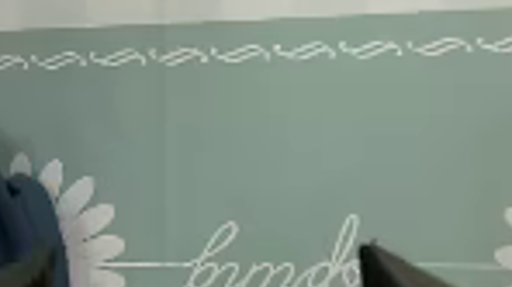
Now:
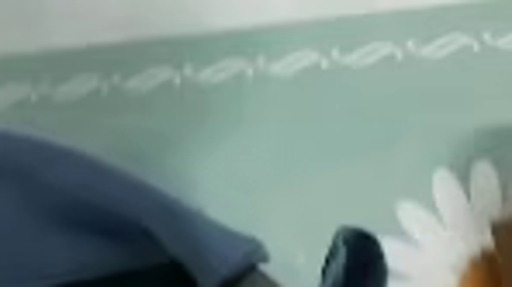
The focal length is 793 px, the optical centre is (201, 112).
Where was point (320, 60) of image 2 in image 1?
[464, 46]
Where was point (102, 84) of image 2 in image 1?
[264, 52]
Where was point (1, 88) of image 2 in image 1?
[178, 50]
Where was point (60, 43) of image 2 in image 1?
[233, 15]
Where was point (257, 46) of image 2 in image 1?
[408, 29]
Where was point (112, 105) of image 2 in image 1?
[273, 71]
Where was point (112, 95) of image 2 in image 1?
[274, 62]
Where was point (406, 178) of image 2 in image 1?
out of view
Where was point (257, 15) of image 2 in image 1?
[410, 2]
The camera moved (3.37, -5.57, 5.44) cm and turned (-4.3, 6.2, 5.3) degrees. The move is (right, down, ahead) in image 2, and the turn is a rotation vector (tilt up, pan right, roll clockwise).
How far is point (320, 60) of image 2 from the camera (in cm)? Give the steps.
In image 1: (464, 46)
Lens distortion: small
Without the rotation = (464, 46) rotated by (4.3, -6.2, -5.3) degrees = (364, -31)
Disparity in y = -31 − 60 = -91 px
Pixels from centre = -31 − 112 = -143 px
Depth = (focal length × move down − pixels from centre × move ahead) / disparity = (793 × (-5.57) − (-143) × 5.44) / (-91) = (-4417.01 − (-777.92)) / (-91) = -3639.09 / (-91) = 40.0 cm
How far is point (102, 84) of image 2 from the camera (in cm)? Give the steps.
In image 1: (264, 52)
Lens distortion: small
Without the rotation = (264, 52) rotated by (4.3, -6.2, -5.3) degrees = (170, -10)
Disparity in y = -10 − 84 = -94 px
Pixels from centre = -10 − 112 = -122 px
Depth = (focal length × move down − pixels from centre × move ahead) / disparity = (793 × (-5.57) − (-122) × 5.44) / (-94) = (-4417.01 − (-663.68)) / (-94) = -3753.33 / (-94) = 39.9 cm
